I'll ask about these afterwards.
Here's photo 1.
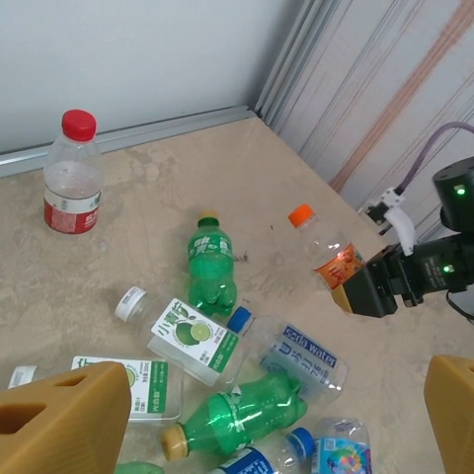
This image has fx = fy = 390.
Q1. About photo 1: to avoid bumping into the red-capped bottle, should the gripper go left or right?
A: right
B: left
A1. A

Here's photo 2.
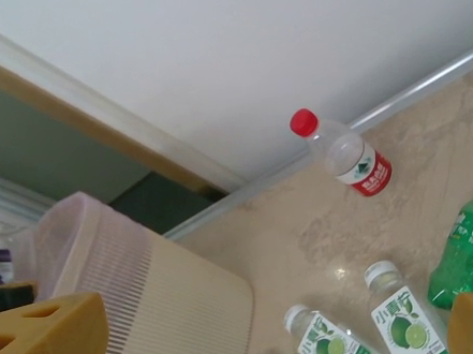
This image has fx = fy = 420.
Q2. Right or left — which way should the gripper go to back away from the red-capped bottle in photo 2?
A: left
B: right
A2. A

